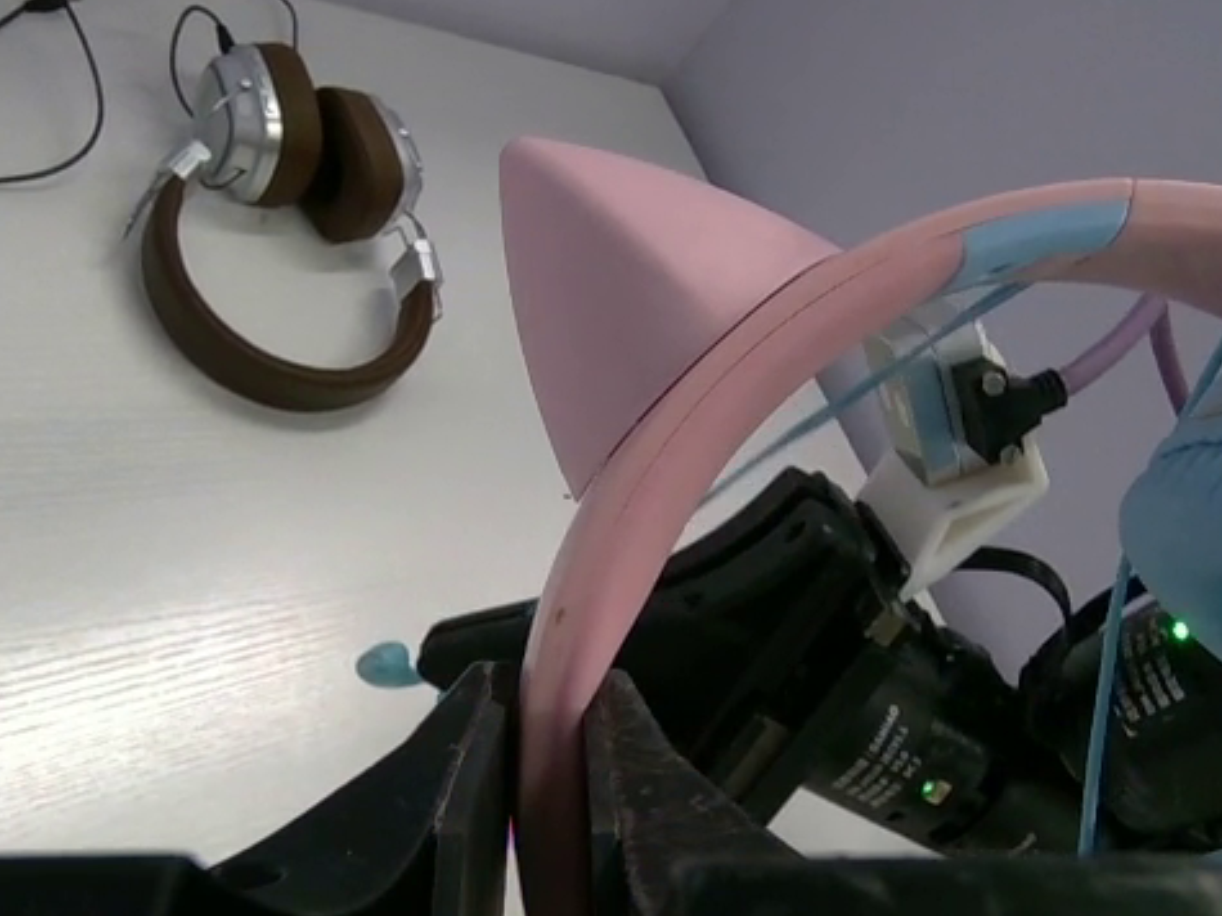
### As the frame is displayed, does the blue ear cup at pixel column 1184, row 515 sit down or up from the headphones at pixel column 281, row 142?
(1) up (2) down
2

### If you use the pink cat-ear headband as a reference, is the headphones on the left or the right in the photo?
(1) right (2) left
2

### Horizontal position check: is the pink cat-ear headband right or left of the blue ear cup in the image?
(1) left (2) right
1

